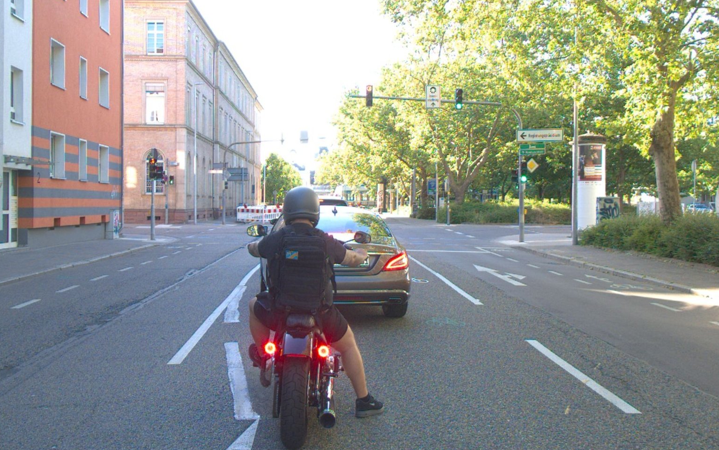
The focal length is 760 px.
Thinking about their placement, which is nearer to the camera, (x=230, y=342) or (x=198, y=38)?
(x=230, y=342)

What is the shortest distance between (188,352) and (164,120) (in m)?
42.4

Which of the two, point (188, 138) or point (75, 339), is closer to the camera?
point (75, 339)

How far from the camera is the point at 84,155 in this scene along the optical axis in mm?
26423

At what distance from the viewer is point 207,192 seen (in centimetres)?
5685

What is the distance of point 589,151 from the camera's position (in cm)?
3231

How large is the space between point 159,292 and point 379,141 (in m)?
61.9

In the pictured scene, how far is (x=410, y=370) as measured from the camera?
7067mm

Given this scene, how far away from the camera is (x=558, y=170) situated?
63098mm

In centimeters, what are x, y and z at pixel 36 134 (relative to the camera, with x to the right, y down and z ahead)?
(-937, -251, 2164)

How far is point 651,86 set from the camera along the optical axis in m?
20.2

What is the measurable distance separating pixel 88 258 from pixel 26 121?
14.4 feet

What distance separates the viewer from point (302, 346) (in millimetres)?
4577

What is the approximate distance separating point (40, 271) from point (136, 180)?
3231 centimetres

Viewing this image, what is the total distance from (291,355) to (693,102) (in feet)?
68.2

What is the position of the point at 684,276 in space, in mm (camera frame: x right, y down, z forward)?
(6819, 1021, 16108)

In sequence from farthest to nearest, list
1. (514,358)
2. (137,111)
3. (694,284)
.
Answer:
(137,111) → (694,284) → (514,358)

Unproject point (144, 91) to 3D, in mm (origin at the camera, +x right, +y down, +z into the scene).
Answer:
(-13707, -8090, 47550)

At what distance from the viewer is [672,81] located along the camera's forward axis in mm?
21055

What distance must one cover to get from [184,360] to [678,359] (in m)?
4.94

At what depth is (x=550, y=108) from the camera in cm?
5058

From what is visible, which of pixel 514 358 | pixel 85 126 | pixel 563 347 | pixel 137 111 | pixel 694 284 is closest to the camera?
pixel 514 358
